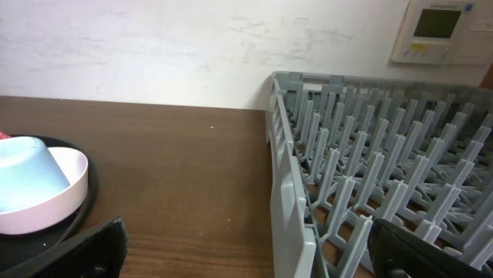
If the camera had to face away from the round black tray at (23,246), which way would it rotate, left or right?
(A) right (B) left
(A)

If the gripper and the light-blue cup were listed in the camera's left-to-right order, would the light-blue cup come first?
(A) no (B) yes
(B)

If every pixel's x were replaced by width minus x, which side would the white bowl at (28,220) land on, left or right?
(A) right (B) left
(A)

